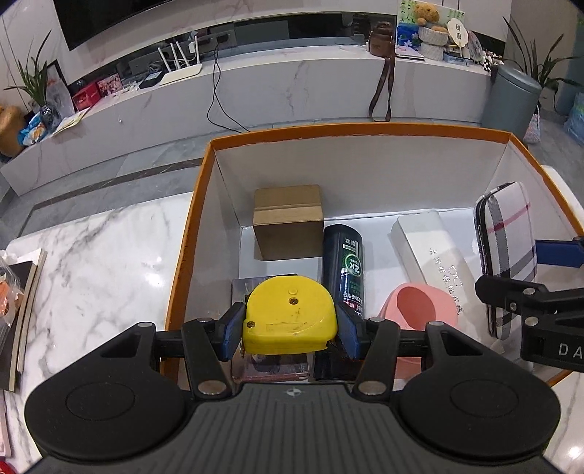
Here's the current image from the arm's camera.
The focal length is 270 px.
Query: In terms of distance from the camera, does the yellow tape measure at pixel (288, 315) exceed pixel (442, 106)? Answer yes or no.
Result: no
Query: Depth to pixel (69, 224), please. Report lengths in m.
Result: 0.338 m
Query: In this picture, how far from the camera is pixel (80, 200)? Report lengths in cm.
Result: 102.9 cm
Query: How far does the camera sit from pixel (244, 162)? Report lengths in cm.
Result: 21.7 cm
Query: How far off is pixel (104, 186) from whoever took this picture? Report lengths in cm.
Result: 105.7 cm
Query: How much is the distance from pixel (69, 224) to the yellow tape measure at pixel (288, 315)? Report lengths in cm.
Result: 42.4 cm
